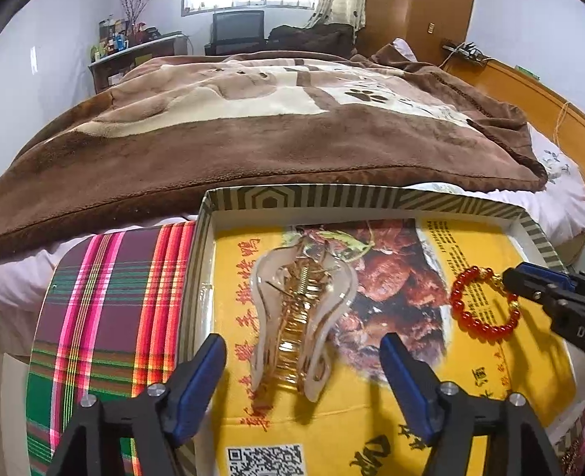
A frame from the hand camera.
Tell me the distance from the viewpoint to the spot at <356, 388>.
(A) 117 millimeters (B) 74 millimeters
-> (A)
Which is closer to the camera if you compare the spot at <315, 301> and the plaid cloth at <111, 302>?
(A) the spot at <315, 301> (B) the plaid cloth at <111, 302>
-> (A)
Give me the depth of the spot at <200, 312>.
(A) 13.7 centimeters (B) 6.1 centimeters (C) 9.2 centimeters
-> (A)
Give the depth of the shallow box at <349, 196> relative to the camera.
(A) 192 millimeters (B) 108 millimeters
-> (A)
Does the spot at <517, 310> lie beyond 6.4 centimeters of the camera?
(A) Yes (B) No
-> (A)
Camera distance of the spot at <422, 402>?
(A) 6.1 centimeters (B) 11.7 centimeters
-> (A)
